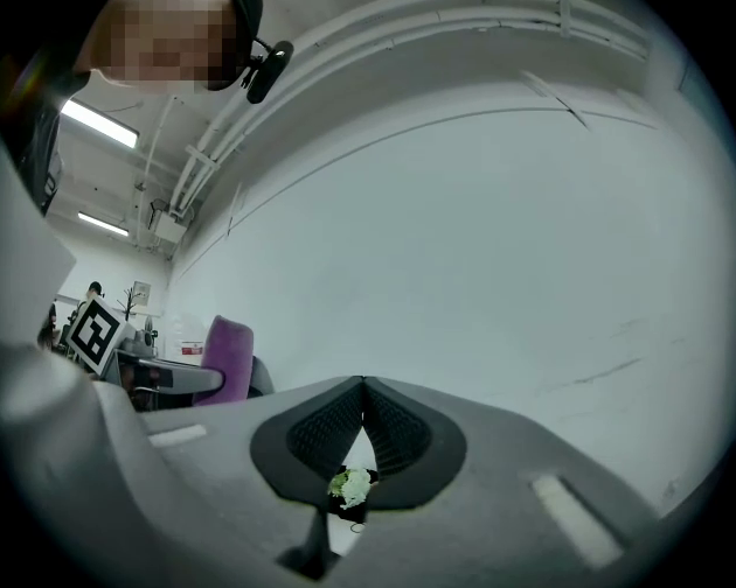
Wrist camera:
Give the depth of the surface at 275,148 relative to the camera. Around 133.8 cm
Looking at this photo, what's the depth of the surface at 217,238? Around 143.0 cm
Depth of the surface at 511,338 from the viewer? Around 37.6 cm
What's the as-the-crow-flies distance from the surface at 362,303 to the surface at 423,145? Around 70.9 cm
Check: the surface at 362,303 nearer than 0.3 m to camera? No
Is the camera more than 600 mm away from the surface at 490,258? No
